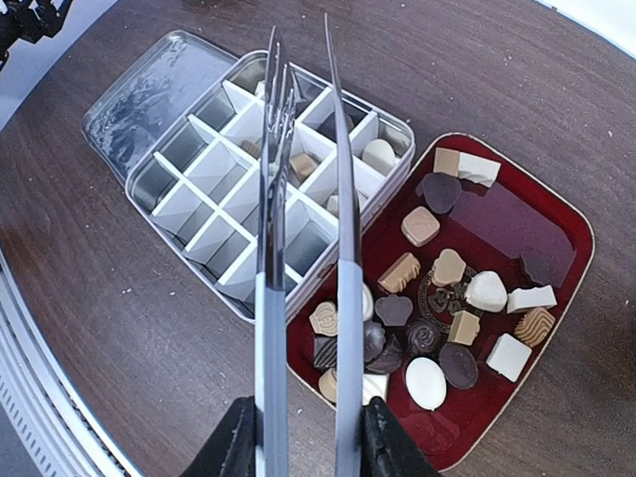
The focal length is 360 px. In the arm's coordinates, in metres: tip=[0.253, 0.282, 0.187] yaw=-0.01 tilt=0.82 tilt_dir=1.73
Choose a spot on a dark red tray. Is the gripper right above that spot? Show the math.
Dark red tray: pixel (566, 278)
Going straight down, the gripper lands at: (309, 412)
Offset right in the image ≈ 0.185 m
Offset up in the image ≈ 0.058 m
Image right, in the arm's axes = (cos(yaw), sin(yaw)) = (cos(-0.01), sin(-0.01)) = (1.000, -0.010)
Image up, in the arm's axes = (-sin(yaw), cos(yaw)) = (0.010, 1.000)
Move = offset right · image right + offset up · image up = 0.185 · (1.000, -0.010) + 0.058 · (0.010, 1.000) = (0.186, 0.056) m
Goal = tip + move = (0.253, 0.282) + (0.186, 0.056) = (0.439, 0.338) m
Distance to move = √(0.186² + 0.056²) = 0.194 m
Lined up (within 0.02 m)? 0.194 ≥ 0.02, so no
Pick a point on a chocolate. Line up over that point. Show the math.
Chocolate: pixel (423, 337)
Going straight down, the gripper lands at: (309, 412)
Offset right in the image ≈ 0.054 m
Offset up in the image ≈ 0.028 m
Image right, in the arm's axes = (cos(yaw), sin(yaw)) = (cos(-0.01), sin(-0.01)) = (1.000, -0.010)
Image up, in the arm's axes = (-sin(yaw), cos(yaw)) = (0.010, 1.000)
Move = offset right · image right + offset up · image up = 0.054 · (1.000, -0.010) + 0.028 · (0.010, 1.000) = (0.054, 0.027) m
Goal = tip + move = (0.253, 0.282) + (0.054, 0.027) = (0.307, 0.309) m
Distance to move = √(0.054² + 0.027²) = 0.060 m
Lined up before moving (within 0.02 m)? 0.060 ≥ 0.02, so no
